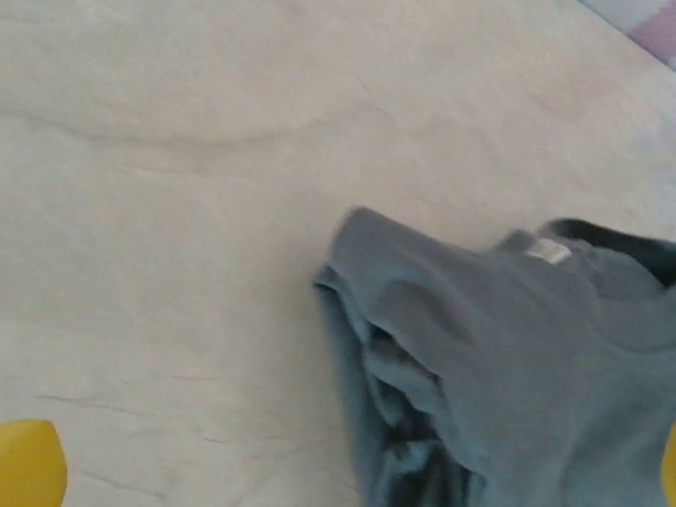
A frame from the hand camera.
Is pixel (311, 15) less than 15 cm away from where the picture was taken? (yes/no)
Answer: no
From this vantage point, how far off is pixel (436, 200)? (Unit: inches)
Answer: Pixel (436, 200) sits about 14.0 in away.
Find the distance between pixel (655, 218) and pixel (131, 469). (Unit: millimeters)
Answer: It's about 478 mm.
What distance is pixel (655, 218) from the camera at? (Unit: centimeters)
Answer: Close to 51.7 cm.
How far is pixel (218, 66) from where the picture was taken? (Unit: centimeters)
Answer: Maybe 29.7 cm.
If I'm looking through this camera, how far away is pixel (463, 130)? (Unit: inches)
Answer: I'd say 15.6 in.
